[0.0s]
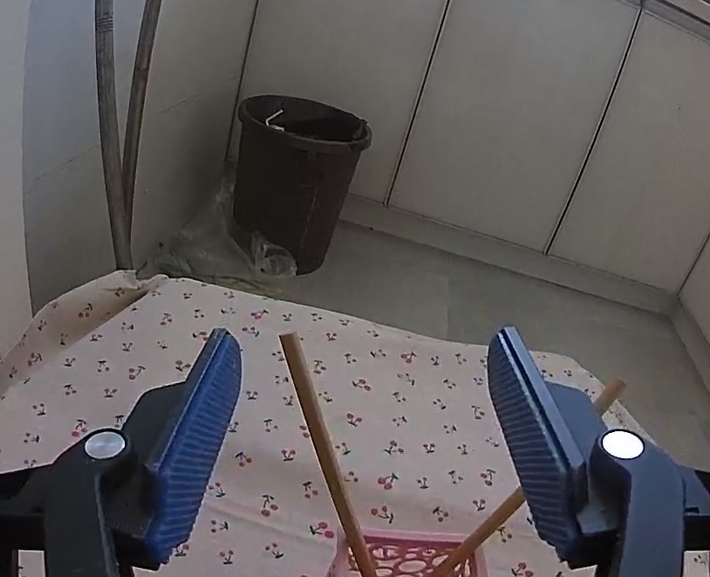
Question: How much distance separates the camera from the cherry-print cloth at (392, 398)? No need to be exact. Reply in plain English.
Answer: It's 48 cm away.

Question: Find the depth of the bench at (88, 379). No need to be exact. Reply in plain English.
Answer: Depth: 40 cm.

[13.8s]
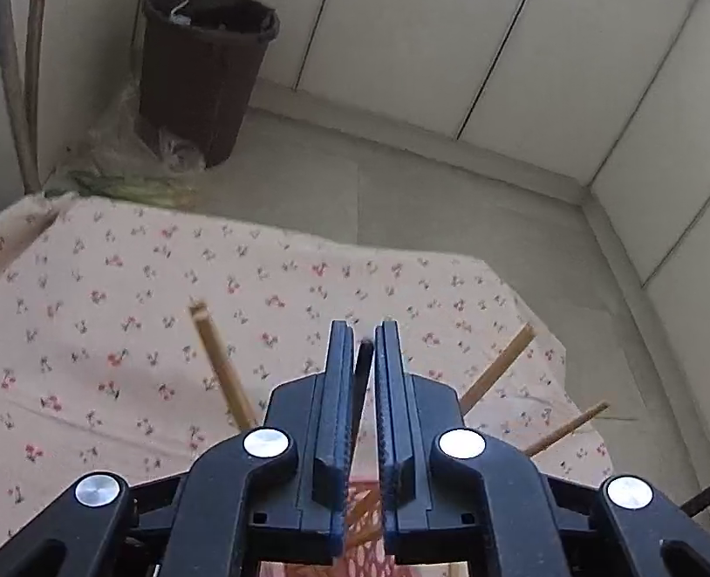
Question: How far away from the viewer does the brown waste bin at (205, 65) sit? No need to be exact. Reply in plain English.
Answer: Somewhere near 82 cm.

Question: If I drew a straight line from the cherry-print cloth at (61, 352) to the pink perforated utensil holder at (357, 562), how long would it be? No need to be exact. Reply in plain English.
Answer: Around 27 cm, point to point.

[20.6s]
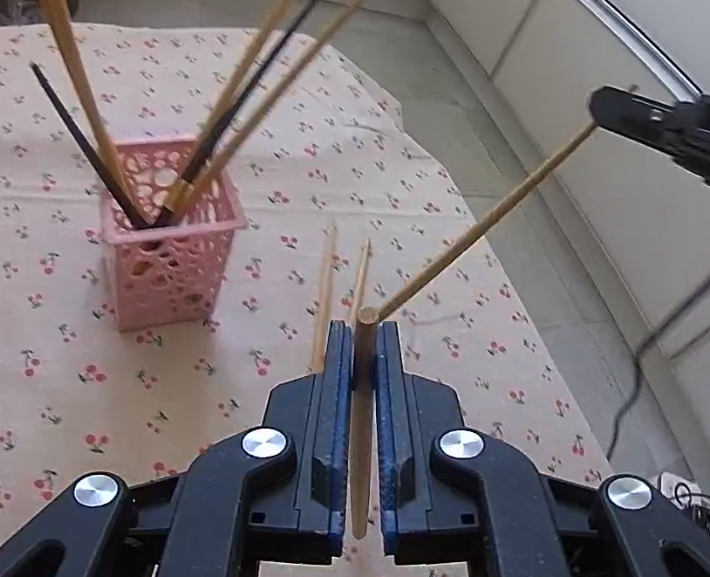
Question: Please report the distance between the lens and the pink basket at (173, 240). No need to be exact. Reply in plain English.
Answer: Approximately 27 cm.

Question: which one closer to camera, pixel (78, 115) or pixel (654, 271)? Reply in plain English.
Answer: Going with pixel (78, 115).

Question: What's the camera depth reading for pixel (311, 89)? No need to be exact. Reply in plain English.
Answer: Somewhere near 54 cm.

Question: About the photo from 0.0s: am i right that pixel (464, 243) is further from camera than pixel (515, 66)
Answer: yep

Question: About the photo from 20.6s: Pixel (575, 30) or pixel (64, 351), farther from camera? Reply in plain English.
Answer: Pixel (575, 30) is the more distant one.

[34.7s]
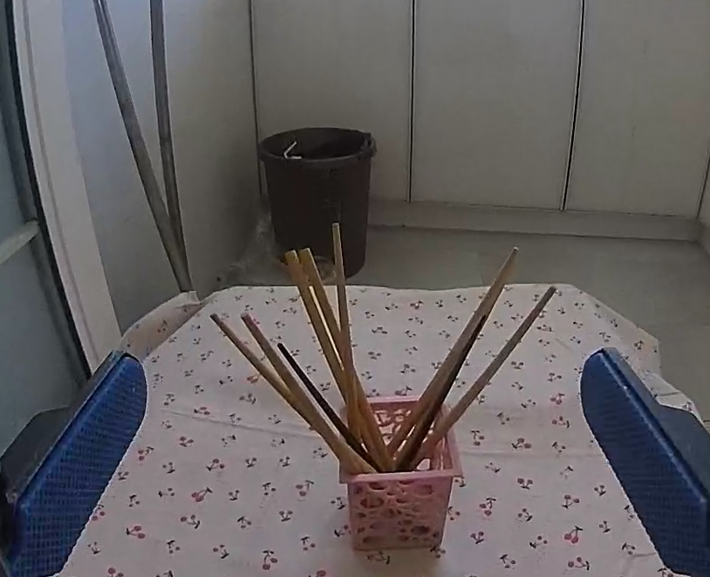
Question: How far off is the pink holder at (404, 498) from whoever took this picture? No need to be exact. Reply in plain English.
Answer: It's roughly 34 cm from the lens.

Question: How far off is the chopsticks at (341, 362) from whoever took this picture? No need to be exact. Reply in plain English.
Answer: About 37 cm.

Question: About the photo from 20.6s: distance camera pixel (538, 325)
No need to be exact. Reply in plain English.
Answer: That's 84 cm.

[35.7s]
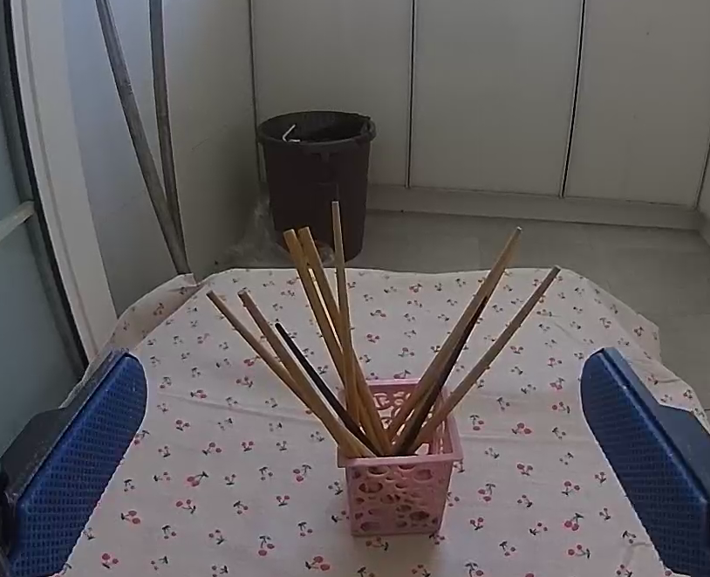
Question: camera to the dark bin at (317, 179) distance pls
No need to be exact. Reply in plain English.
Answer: Roughly 107 cm from the viewpoint.

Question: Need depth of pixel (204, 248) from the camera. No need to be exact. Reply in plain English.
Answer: 110 cm, roughly.

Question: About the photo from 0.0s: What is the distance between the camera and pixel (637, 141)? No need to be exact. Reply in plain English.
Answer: It's roughly 105 cm from the lens.

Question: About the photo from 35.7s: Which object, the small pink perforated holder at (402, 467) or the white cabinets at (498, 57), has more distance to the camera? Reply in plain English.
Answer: The white cabinets sits farther back.

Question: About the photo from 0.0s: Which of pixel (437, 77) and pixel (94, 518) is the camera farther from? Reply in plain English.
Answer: Pixel (437, 77) is more distant.

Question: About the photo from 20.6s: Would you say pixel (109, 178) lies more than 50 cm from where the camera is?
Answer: nope

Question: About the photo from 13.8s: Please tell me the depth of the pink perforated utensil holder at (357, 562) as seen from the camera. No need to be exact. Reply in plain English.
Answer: Around 31 cm.

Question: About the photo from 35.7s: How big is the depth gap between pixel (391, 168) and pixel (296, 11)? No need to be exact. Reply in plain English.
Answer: Something like 19 cm.

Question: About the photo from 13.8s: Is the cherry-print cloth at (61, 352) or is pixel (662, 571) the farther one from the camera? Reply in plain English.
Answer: The cherry-print cloth at (61, 352) is more distant.

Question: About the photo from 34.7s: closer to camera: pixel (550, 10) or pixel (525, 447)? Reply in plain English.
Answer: Pixel (525, 447) is closer.

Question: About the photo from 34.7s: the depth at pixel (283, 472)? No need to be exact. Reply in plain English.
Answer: I'd say 45 cm.

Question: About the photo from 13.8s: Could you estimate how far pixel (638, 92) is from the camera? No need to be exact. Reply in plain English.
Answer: Pixel (638, 92) sits about 112 cm away.

